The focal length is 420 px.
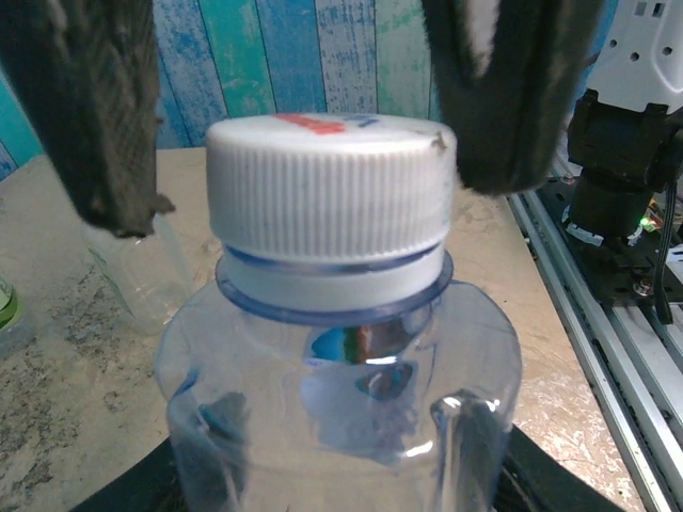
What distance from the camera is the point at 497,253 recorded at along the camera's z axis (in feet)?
1.351

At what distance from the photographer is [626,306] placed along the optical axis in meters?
0.350

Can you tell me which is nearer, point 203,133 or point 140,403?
point 140,403

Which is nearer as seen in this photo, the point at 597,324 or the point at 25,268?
the point at 597,324

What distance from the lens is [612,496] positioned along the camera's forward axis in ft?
0.794

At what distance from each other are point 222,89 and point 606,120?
540mm

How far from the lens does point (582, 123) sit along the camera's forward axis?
0.343 meters

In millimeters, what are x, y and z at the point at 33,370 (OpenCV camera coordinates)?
(-257, 95, 341)

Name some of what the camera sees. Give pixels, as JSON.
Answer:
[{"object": "plain clear bottle", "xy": [144, 281]}, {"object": "blue-tinted bottle", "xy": [342, 405]}]

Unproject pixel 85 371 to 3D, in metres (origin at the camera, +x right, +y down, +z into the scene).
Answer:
(-0.211, 0.094, 0.337)

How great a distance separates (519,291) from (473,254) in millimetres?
61

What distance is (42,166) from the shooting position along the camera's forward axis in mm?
644

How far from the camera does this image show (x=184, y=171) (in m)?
0.597

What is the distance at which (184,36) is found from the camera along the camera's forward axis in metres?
0.607

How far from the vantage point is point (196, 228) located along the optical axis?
0.482 meters

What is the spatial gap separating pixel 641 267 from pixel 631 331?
0.070m

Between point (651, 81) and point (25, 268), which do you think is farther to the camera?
point (25, 268)

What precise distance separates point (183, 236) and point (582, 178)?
41.7cm
